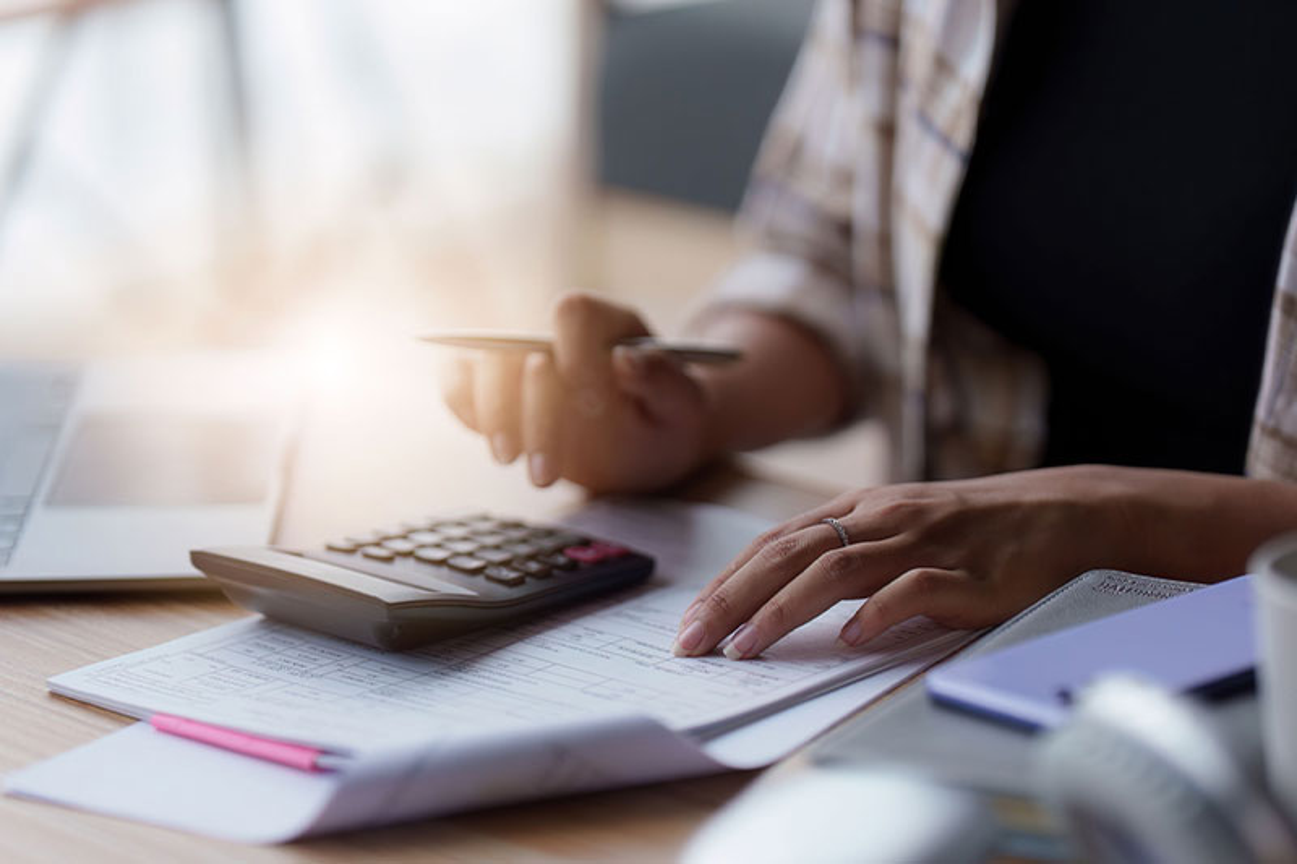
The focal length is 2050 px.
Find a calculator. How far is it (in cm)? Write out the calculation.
Position in the image: (423, 579)
Endpoints: (200, 569), (650, 566)
Size in pixels = sqrt((650 - 200)^2 + (569 - 566)^2) = 450 px
True size: about 15.9 cm
Distance = focal length * true size / size in pixels = 2050 * 15.9 / 450 = 72.4 cm
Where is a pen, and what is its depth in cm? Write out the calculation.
Position in the image: (548, 344)
Endpoints: (419, 337), (740, 354)
Size in pixels = sqrt((740 - 419)^2 + (354 - 337)^2) = 321 px
True size: about 14.0 cm
Distance = focal length * true size / size in pixels = 2050 * 14.0 / 321 = 89.4 cm
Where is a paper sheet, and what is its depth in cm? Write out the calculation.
Position in the image: (498, 662)
Endpoints: (57, 688), (958, 636)
Size in pixels = sqrt((958 - 57)^2 + (688 - 636)^2) = 902 px
True size: about 29.5 cm
Distance = focal length * true size / size in pixels = 2050 * 29.5 / 902 = 67.0 cm
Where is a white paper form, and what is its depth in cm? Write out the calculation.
Position in the image: (448, 746)
Endpoints: (7, 778), (941, 642)
Size in pixels = sqrt((941 - 7)^2 + (778 - 642)^2) = 944 px
True size: about 28.6 cm
Distance = focal length * true size / size in pixels = 2050 * 28.6 / 944 = 62.1 cm
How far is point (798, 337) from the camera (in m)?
1.15
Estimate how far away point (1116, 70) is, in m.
1.03
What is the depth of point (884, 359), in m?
1.22
